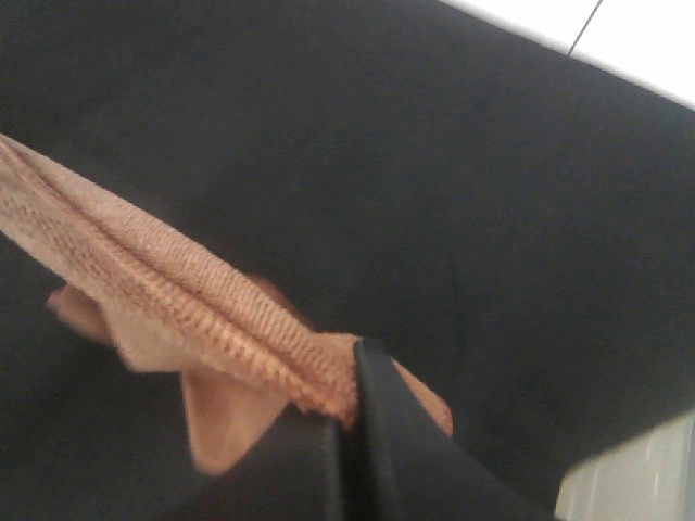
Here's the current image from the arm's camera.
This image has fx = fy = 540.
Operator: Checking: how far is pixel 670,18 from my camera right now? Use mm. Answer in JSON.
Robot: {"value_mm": 766}
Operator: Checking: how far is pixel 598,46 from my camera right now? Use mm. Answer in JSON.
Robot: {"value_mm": 721}
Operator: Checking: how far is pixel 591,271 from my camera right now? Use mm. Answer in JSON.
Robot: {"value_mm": 557}
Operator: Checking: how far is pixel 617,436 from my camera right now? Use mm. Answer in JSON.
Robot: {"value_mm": 482}
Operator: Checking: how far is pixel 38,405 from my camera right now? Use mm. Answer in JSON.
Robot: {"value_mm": 425}
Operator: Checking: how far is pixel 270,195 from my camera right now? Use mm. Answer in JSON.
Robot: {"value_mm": 546}
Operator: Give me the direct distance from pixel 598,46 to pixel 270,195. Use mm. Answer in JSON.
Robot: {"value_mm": 490}
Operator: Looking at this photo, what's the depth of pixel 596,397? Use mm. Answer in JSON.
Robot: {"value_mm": 496}
